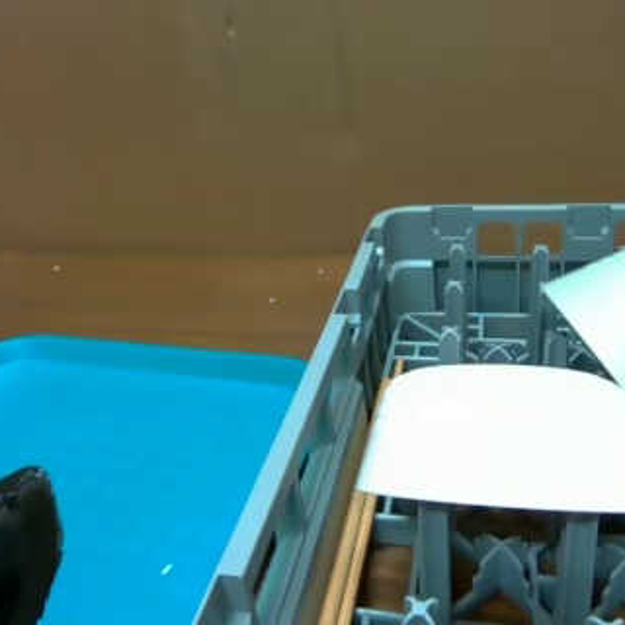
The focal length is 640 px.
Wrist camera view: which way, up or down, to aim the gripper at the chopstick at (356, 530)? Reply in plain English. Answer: Move the hand down.
